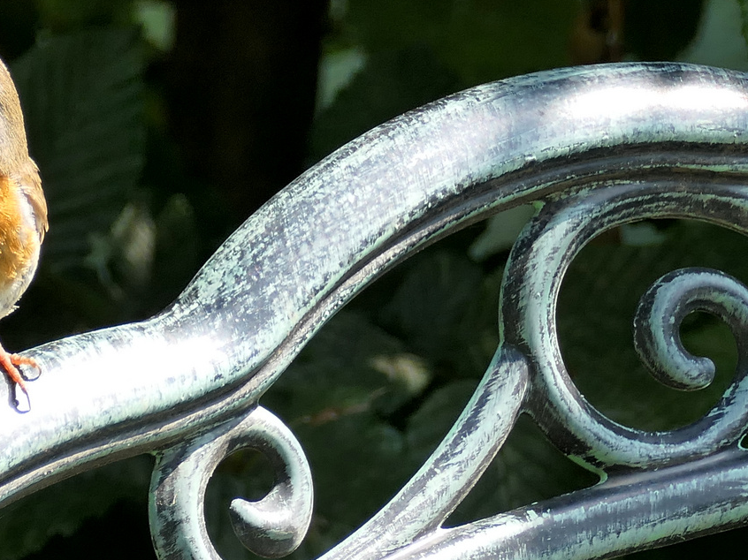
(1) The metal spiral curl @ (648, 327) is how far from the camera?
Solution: 21.0 inches, roughly.
